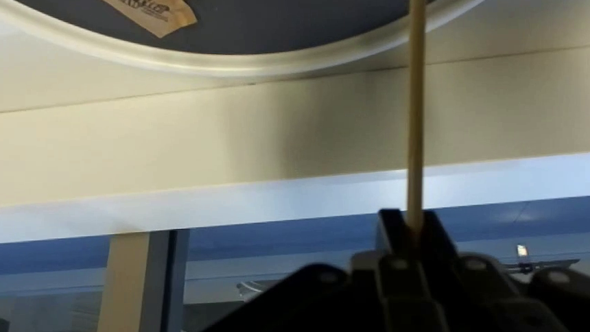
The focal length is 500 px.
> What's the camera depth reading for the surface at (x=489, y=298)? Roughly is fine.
Roughly 10 centimetres.
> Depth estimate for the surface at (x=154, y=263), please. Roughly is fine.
Roughly 56 centimetres.
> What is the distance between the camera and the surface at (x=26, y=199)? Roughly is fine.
Roughly 47 centimetres.
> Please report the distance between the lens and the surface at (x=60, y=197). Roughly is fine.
Roughly 47 centimetres.
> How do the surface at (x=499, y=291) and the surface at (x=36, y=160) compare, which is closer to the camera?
The surface at (x=499, y=291).
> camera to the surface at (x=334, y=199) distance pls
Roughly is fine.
Roughly 47 centimetres.
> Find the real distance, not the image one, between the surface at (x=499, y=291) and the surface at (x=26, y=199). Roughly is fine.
Roughly 47 centimetres.
